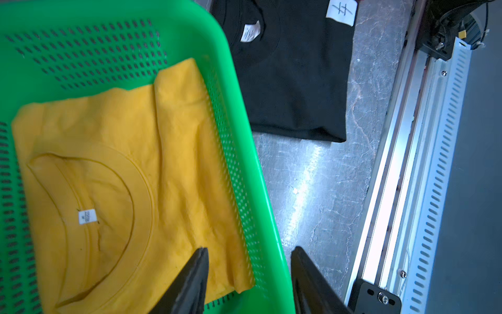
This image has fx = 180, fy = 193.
The gripper's remaining advance to be level with the black t-shirt near (291, 67) is 0.25 m.
Moving straight along its axis, the tool tip reaches the level of the bright green basket near (77, 48) after 0.15 m.
The lateral move that lines the hand up with the bright green basket near (77, 48) is 0.18 m left.
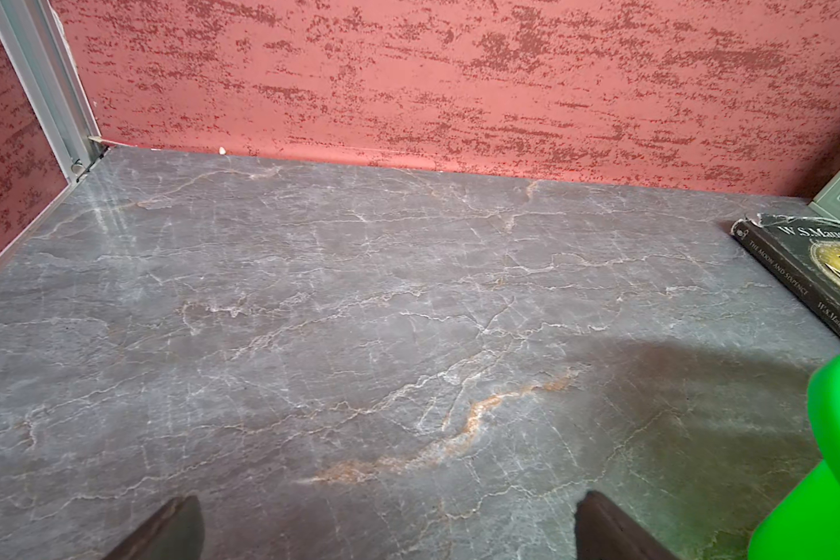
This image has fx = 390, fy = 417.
The lateral move that lines the hand up with the green basket near (832, 536) is 0.16 m right.
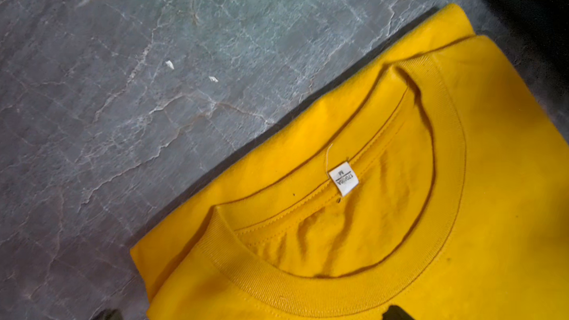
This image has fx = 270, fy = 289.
The lateral move that lines the hand up with the mustard yellow t-shirt near (475, 232) is 0.14 m right.
